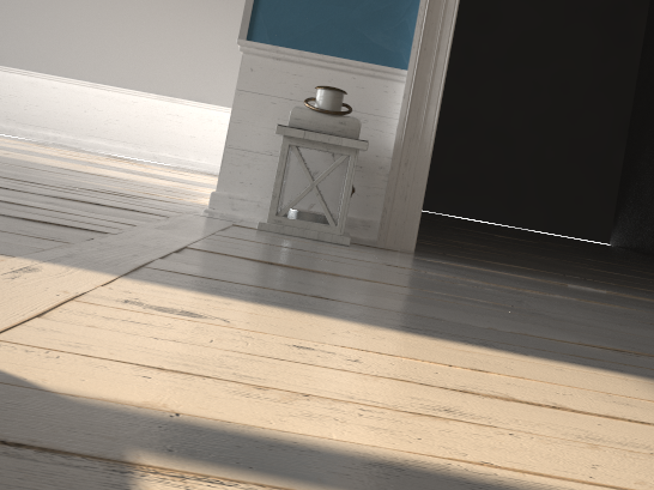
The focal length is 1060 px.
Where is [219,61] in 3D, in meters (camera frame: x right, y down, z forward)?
(-0.97, -1.65, 9.54)

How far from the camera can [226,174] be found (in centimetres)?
360

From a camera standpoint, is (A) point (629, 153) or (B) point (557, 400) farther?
(A) point (629, 153)

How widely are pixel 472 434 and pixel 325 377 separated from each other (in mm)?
206

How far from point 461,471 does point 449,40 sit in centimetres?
280

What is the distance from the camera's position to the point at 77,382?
0.97 meters

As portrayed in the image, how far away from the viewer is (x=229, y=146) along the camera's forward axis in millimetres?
3589

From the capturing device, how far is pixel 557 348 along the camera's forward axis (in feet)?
5.77

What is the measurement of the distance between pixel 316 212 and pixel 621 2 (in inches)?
277

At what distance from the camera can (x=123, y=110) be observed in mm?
9575

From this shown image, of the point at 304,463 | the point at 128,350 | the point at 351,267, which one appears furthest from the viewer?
the point at 351,267

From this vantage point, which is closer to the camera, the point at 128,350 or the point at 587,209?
the point at 128,350

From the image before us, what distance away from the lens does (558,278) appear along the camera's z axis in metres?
3.50

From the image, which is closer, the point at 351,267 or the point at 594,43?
the point at 351,267

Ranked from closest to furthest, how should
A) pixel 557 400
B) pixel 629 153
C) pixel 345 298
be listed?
pixel 557 400 < pixel 345 298 < pixel 629 153

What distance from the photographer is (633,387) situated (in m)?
1.47

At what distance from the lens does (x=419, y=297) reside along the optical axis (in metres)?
2.16

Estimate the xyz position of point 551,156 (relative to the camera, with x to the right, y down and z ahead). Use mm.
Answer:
(2045, -798, 9531)

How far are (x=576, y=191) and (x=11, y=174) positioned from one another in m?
6.63

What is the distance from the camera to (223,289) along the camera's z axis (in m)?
1.76

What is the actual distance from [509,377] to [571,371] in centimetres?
18

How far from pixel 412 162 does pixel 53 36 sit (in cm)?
678

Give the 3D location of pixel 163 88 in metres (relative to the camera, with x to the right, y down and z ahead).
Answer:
(-1.47, -1.41, 9.56)
